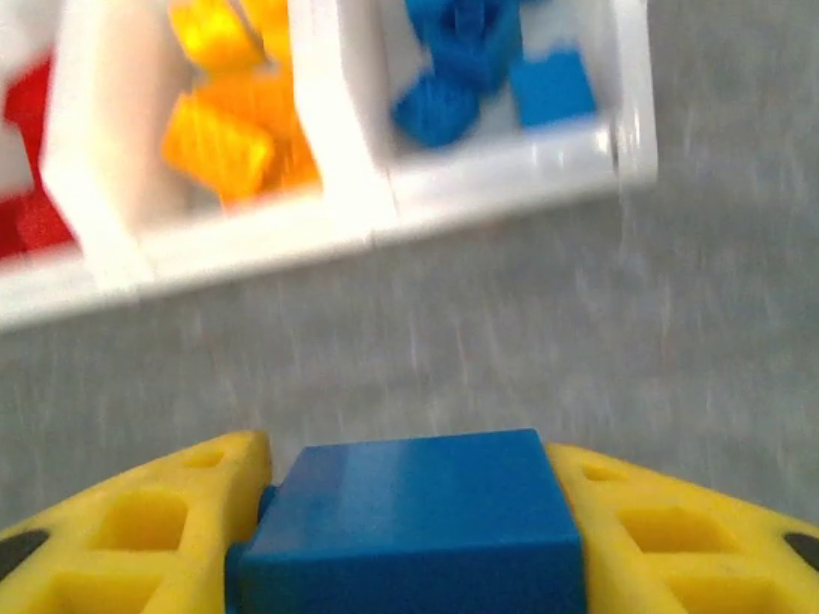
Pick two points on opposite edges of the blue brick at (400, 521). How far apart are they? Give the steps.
Physical size ≈ 3.5 cm
Edge pixels: (261, 521), (574, 521)
Apparent size = 574 - 261 = 313 px
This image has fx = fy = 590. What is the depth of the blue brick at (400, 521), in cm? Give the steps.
Distance from the camera = focal length * physical size / apparent size = 590 * 3.5 / 313 = 6.6 cm
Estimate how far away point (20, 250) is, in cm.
31.4
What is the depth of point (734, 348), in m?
0.227
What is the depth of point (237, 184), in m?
0.274
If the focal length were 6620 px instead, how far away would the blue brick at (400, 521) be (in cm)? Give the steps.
Distance from the camera = focal length * physical size / apparent size = 6620 * 3.5 / 313 = 74.0 cm
